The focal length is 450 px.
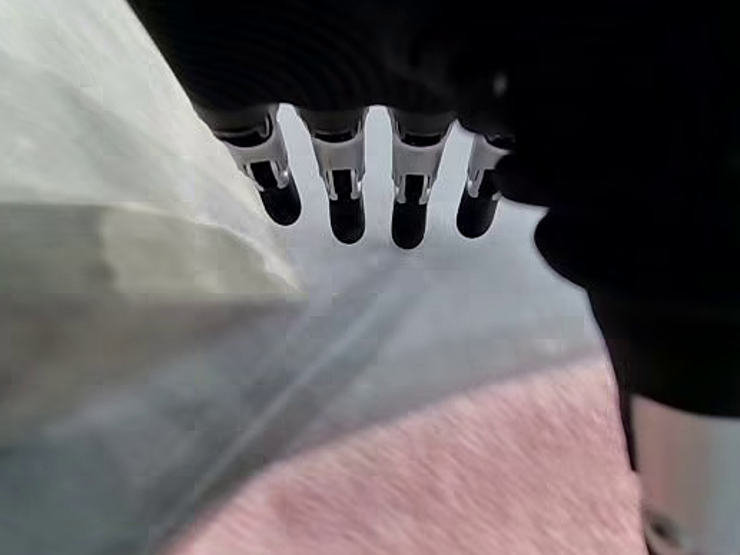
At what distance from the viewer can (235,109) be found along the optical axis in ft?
0.32

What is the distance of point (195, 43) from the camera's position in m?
0.08

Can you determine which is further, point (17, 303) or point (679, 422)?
point (17, 303)

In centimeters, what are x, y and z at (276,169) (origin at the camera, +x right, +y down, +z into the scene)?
(-3.1, -3.6, 15.1)

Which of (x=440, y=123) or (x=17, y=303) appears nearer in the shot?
(x=440, y=123)

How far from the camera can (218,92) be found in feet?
0.30

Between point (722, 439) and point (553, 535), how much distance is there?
0.14m

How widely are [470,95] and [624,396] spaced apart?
5.9cm

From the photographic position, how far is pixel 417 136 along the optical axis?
114mm

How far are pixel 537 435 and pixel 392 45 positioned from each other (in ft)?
0.60

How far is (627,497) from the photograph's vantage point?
180 mm

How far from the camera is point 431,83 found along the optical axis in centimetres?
7.1

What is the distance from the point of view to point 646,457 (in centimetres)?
8.1

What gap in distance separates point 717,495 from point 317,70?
0.10m

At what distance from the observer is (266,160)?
0.14m

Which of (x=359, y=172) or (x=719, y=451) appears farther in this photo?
(x=359, y=172)

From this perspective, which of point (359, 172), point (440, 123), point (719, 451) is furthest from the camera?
point (359, 172)

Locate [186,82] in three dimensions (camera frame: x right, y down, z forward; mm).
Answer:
(-36, -39, 92)

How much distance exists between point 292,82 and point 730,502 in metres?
0.11

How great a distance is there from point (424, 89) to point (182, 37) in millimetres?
42

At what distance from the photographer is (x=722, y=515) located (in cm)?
7.5

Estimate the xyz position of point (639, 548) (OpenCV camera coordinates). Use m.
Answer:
(0.109, 0.110, 0.173)

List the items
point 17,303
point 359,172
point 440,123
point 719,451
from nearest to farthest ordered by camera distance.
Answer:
point 719,451 < point 440,123 < point 359,172 < point 17,303
